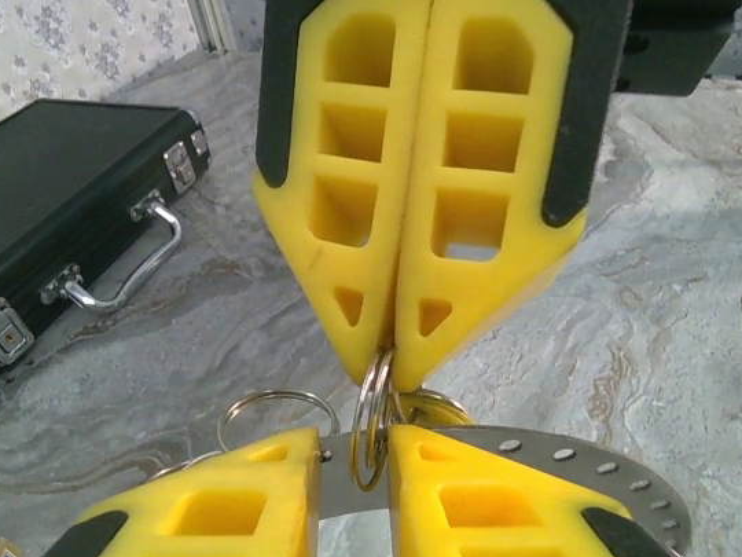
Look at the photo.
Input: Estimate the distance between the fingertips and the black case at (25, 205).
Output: 14.9 inches
